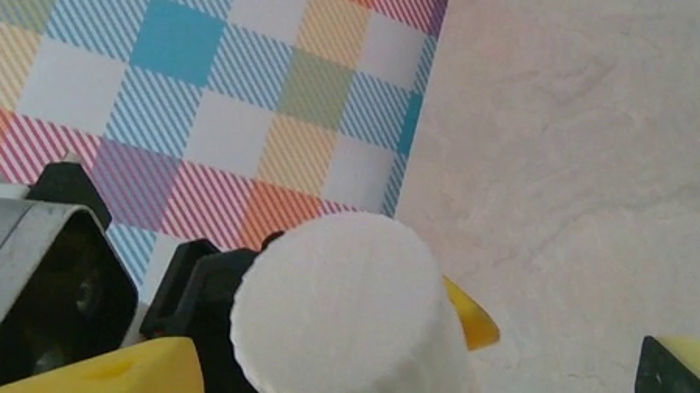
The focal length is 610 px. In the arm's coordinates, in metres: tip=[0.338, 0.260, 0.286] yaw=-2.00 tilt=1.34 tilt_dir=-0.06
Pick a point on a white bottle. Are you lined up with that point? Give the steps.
White bottle: pixel (346, 330)
Going straight down, the gripper lands: right of the picture
Offset right in the picture ~ -0.014 m
Offset up in the picture ~ 0.010 m
Picture right, in the arm's axes = (cos(yaw), sin(yaw)) = (cos(-2.00), sin(-2.00)) = (-0.416, -0.909)
Picture up, in the arm's axes = (-sin(yaw), cos(yaw)) = (0.909, -0.416)
Move = offset right * picture right + offset up * picture up = -0.014 * (-0.416, -0.909) + 0.010 * (0.909, -0.416) = (0.015, 0.009) m
Target = tip + move = (0.338, 0.260) + (0.015, 0.009) = (0.353, 0.269) m
Length of the move = sqrt(0.015**2 + 0.009**2) = 0.017 m
Lined up (within 0.02 m)? 0.017 < 0.02, so yes
